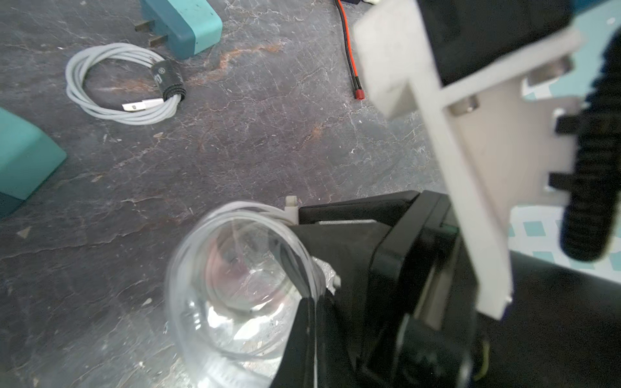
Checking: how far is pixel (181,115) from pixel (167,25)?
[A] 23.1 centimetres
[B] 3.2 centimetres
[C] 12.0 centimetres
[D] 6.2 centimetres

[D]

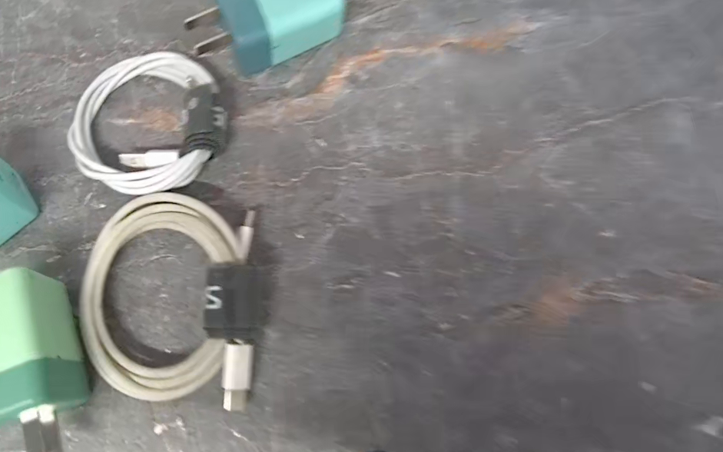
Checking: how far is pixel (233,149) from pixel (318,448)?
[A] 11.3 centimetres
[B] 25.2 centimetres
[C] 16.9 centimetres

[A]

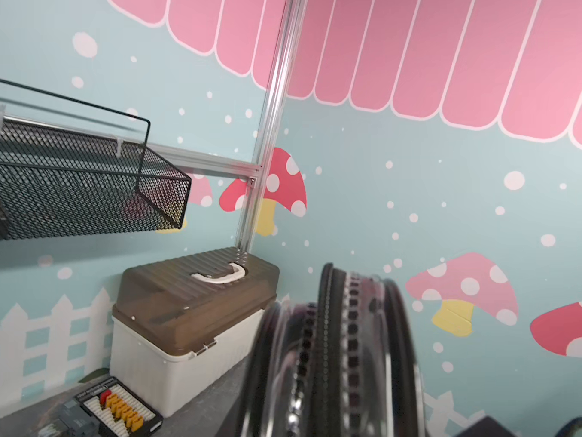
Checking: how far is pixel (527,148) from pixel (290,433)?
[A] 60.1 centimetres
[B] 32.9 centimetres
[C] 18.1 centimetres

[A]

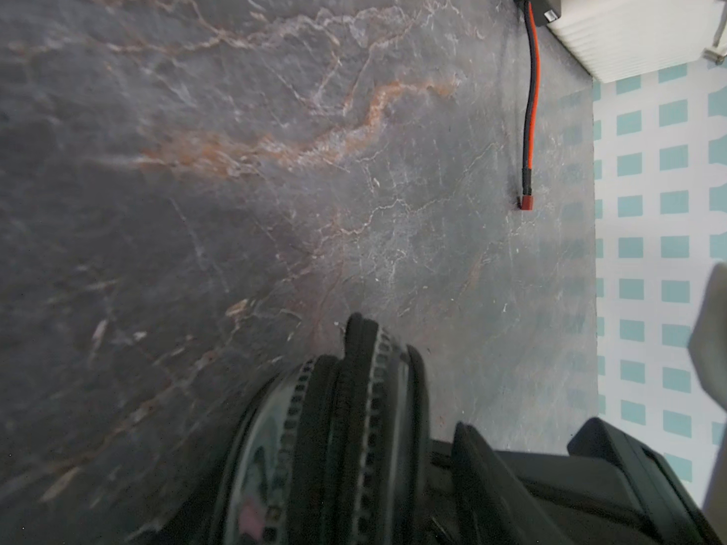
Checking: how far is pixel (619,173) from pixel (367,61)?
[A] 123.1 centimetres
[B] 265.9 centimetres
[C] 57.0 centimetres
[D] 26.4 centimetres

[C]

